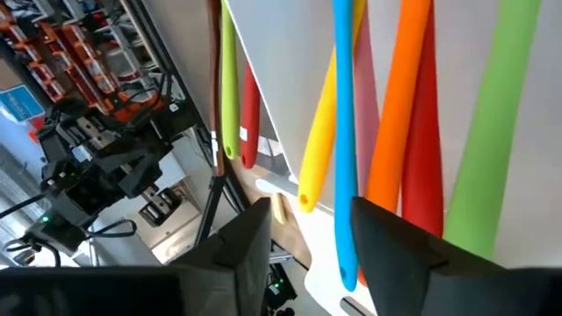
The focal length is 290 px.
Distance from camera to point [484, 219]: does it exceed 20 centimeters? Nope
Between point [497, 133] and point [191, 72], what's the distance, in cm? Tell me briefly. Close to 47.6 centimeters.
Need depth of point [105, 23] from the camera. Answer in cm. Tell me briefly. Somewhere near 172.4 centimeters.
How far from the camera would you say point [497, 133] is, in cm? Tell me briefly. It's roughly 9.7 centimeters from the lens.
